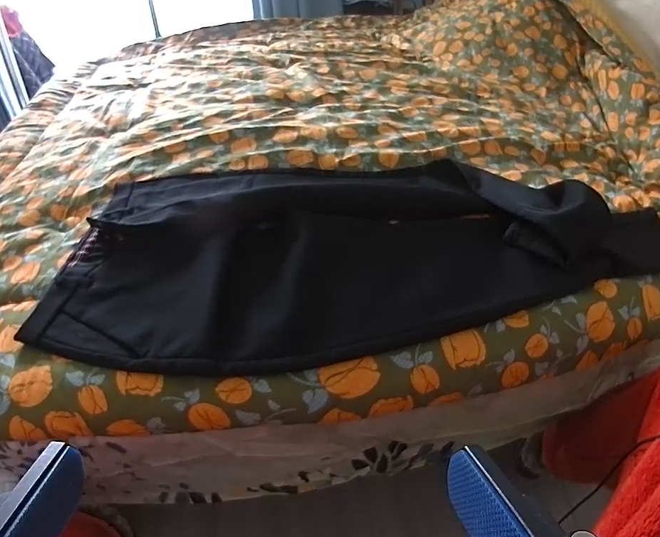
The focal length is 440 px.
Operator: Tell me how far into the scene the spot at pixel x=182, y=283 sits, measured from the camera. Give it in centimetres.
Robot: 45.2
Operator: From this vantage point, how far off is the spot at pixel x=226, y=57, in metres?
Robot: 1.276
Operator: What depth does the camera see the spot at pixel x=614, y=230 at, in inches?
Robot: 21.6
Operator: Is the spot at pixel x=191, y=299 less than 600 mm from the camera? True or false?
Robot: true
